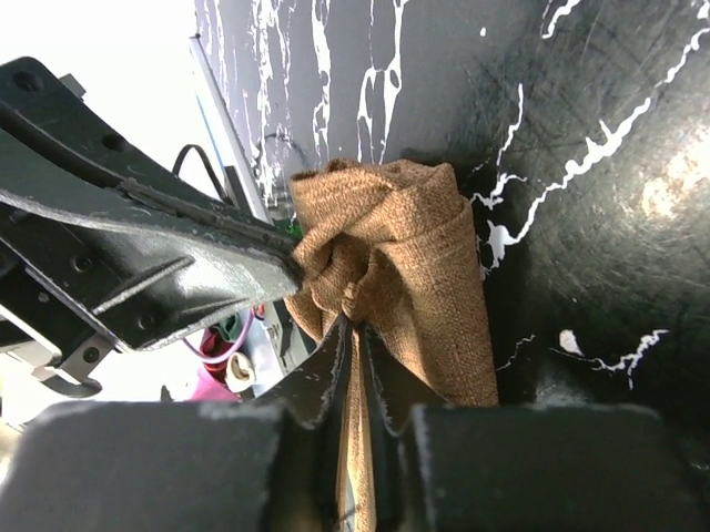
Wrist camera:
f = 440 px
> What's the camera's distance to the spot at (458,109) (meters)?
0.117 m
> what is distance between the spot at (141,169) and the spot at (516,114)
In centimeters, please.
11.8 cm
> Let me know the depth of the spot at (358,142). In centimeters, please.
17.7 cm
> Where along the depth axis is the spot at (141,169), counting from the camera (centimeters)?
14.4 cm
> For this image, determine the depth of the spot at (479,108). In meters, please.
0.110 m
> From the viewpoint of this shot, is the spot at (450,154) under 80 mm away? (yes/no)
no
